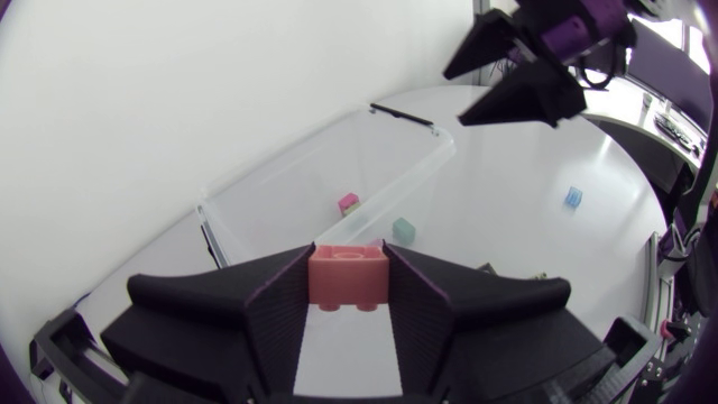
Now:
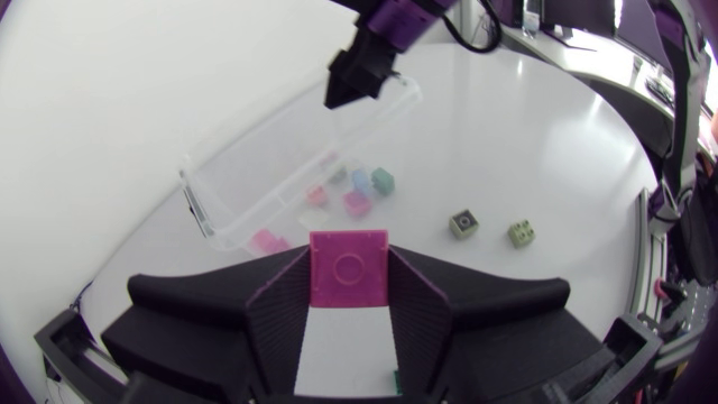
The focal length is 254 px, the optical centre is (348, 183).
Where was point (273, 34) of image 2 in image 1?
[296, 67]
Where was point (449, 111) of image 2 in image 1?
[468, 159]
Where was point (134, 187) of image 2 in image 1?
[142, 208]
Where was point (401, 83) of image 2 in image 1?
[433, 133]
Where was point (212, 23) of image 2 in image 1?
[236, 49]
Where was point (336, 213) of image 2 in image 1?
hidden
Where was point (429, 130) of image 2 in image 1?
[449, 178]
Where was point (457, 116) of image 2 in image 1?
[476, 164]
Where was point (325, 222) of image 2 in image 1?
hidden
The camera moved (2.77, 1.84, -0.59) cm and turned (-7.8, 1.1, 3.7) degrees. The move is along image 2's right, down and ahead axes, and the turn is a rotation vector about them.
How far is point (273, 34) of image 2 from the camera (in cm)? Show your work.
Match in image 1: (296, 67)
Lens distortion: too large to triangulate
Depth ≈ 54.5 cm
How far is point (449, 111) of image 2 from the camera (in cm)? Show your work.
Match in image 1: (468, 159)
Lens distortion: too large to triangulate
Depth ≈ 51.8 cm
